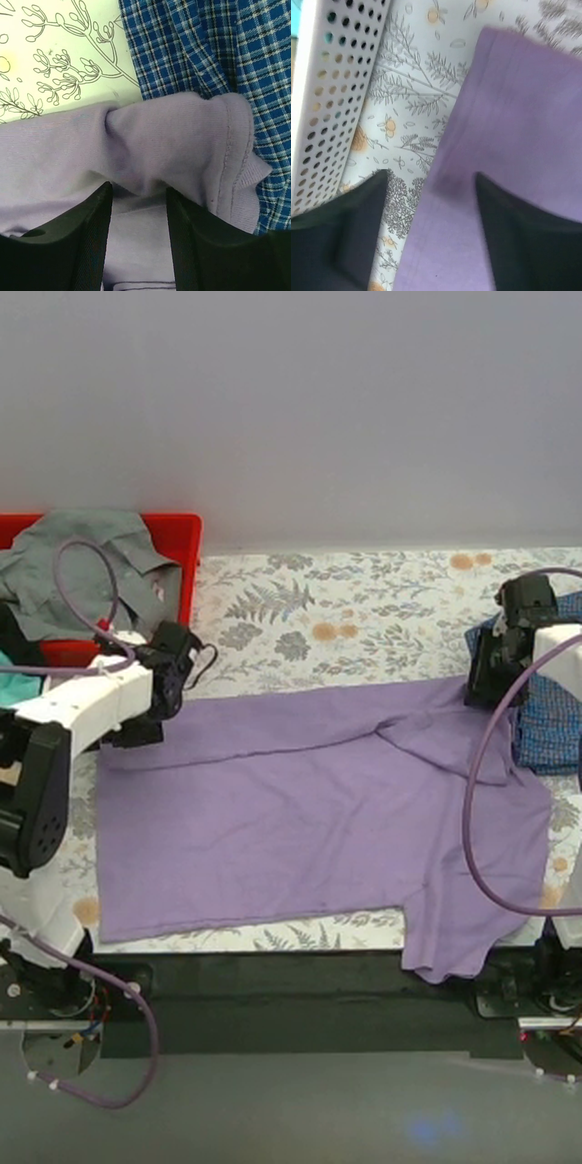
end effector tip to the purple shirt located at [33, 165] distance: 6.9 cm
